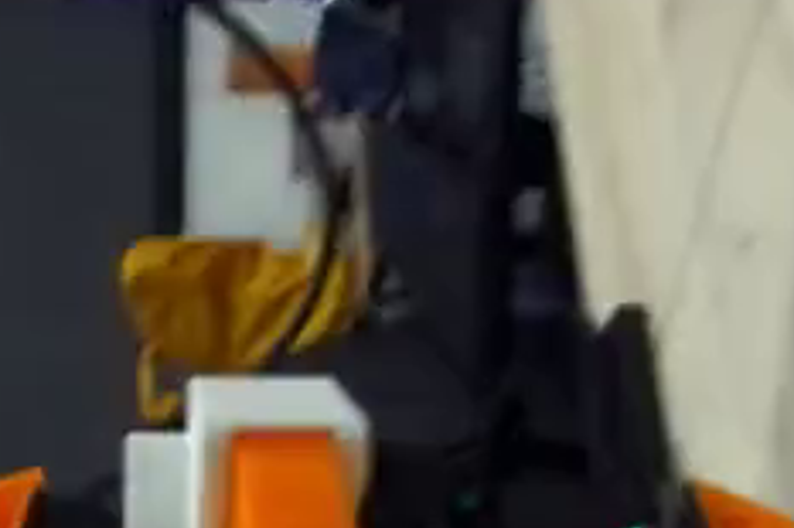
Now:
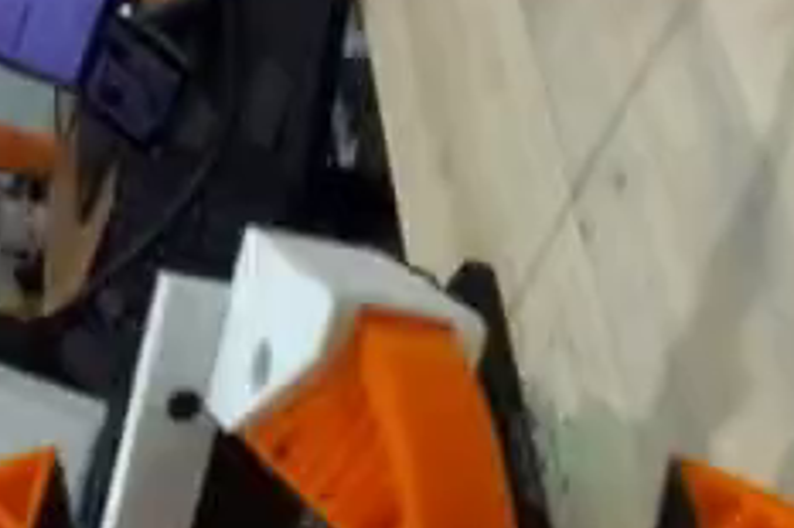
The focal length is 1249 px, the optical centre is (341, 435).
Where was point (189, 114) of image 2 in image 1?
[411, 75]
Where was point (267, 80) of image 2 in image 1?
[467, 57]
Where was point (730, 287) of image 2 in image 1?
out of view
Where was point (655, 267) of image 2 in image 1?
[775, 351]
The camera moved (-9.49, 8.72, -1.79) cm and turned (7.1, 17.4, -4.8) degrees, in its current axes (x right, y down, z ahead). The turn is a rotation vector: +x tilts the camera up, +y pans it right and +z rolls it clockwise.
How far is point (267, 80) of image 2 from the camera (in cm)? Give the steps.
Match in image 1: (467, 57)
Lens distortion: small
Corrected for the turn = (467, 57) rotated by (-7.1, -17.4, 4.8) degrees = (110, 214)
Parallax in x = 110 - 267 = -157 px
Pixels from centre = 110 - 341 = -231 px
Depth = (focal length * move right - pixels from centre * move ahead) / parallax = (1249 * (-9.49) - (-231) * (-1.79)) / (-157) = (-11853.01 - 413.49) / (-157) = -12266.5 / (-157) = 78.1 cm
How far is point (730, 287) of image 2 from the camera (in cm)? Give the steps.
Match in image 1: out of view, so can't triangulate
Depth by eye: about 38.8 cm
